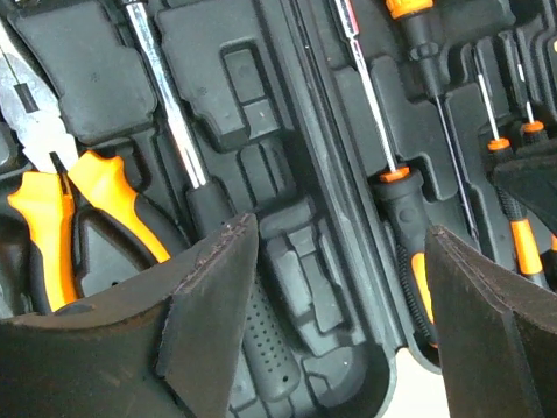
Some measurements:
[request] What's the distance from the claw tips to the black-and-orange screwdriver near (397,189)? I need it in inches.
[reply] 2.9in
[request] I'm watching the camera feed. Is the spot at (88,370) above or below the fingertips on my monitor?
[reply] below
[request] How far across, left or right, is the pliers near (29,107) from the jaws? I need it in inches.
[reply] left 4.5in
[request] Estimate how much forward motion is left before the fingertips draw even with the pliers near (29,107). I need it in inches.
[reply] 1.6in
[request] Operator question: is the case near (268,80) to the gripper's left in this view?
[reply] yes
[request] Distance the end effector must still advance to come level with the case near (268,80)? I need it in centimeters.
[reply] 7.5cm
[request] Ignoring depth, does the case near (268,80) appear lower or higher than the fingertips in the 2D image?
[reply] higher
